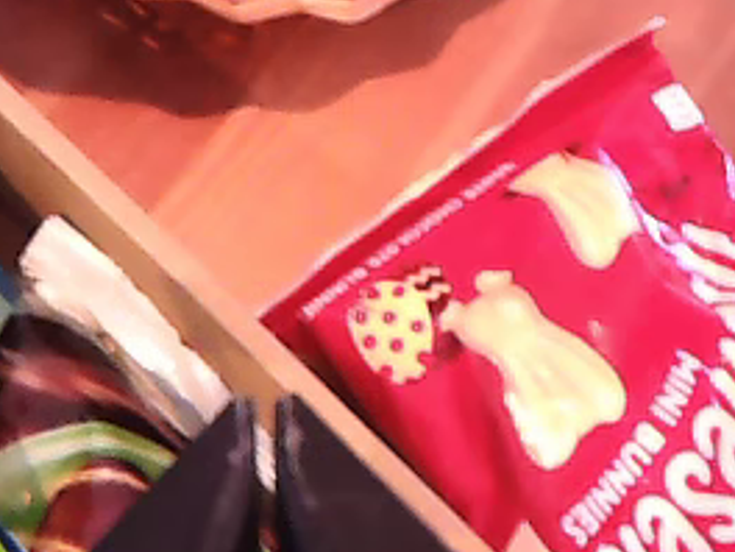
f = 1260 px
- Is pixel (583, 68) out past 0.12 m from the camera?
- Yep
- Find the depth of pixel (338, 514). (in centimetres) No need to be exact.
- 11 cm
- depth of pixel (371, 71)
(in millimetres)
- 323 mm
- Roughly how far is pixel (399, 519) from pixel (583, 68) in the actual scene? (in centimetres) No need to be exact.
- 21 cm
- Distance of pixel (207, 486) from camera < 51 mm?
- Nope
